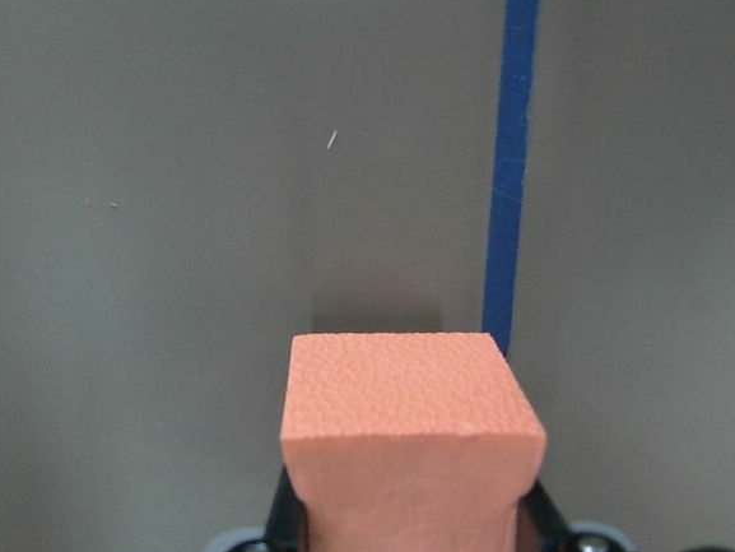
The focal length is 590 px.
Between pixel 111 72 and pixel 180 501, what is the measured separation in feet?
0.465

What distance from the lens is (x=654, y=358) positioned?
20.0 cm

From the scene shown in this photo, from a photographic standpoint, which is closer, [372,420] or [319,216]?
[372,420]

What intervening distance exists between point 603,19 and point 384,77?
0.067 metres

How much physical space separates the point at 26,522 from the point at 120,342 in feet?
0.246

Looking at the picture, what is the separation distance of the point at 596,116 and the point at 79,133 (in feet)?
0.516

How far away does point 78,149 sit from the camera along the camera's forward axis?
17.8 cm

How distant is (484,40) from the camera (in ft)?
0.581

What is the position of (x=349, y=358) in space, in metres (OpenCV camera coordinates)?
(-0.005, 0.022, 0.158)

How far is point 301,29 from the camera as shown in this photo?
0.174 m

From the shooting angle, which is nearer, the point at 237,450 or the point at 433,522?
the point at 433,522

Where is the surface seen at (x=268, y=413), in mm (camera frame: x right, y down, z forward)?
(-33, 46, 198)

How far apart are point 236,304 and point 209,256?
0.057 ft

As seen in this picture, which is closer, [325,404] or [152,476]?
[325,404]

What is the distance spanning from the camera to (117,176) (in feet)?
0.591

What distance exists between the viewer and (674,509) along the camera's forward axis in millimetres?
212

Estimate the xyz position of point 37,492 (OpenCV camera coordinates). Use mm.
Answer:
(-113, 74, 200)

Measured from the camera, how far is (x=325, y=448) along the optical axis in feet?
0.418

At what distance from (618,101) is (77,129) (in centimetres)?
16.4

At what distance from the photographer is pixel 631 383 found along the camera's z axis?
0.201 meters

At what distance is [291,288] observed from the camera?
19.0 centimetres
